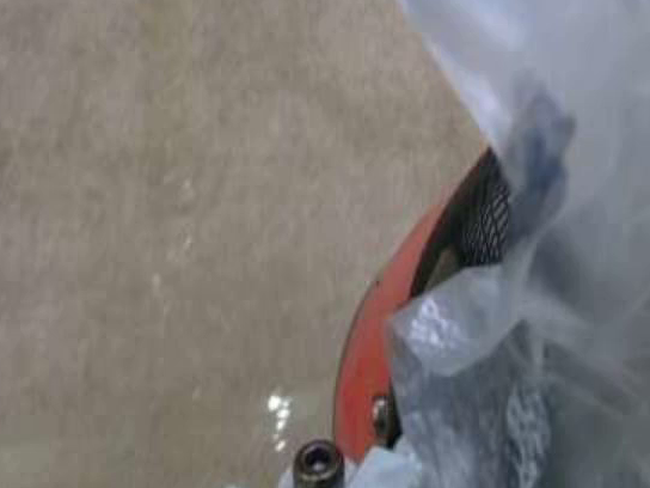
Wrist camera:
> Give the depth of the spot at (1, 159) relative to the camera. No need to be exact.
It's roughly 544mm from the lens.
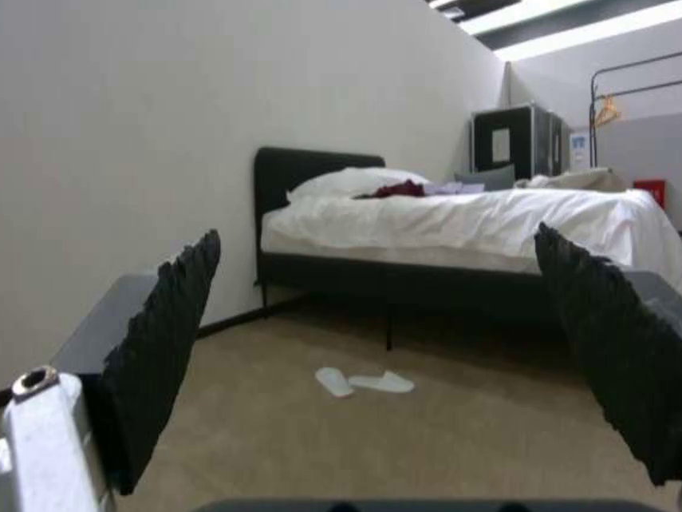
> Give the depth of the spot at (51, 24) relative to the camera. No need to be exact.
It's roughly 1661mm from the lens.
